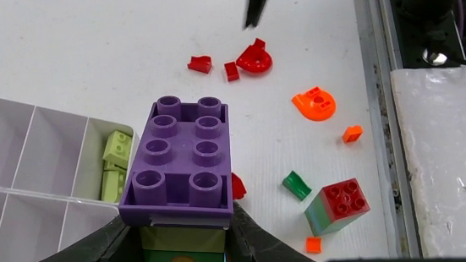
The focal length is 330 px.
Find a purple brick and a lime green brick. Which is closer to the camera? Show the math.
Purple brick: at (179, 179), depth ≈ 10.0 cm
Lime green brick: at (119, 141), depth ≈ 37.6 cm
Compare the depths: 10.0 < 37.6
Closer: purple brick
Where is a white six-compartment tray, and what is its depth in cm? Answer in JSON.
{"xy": [24, 200], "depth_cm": 32.9}
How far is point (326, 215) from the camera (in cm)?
31.1
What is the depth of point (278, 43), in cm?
47.6
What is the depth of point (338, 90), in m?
0.44
